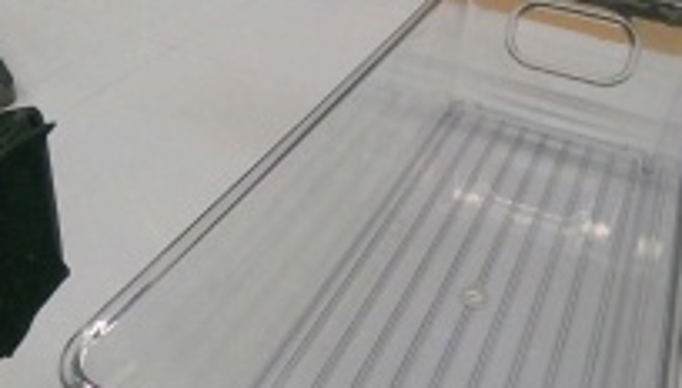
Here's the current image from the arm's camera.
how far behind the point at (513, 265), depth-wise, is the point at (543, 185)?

0.04 m

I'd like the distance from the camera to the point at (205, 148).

0.31 m

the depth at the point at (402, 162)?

0.30 m

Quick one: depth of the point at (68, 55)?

0.37 m

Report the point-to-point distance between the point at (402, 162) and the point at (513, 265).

0.06 m

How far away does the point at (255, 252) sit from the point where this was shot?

0.19 m

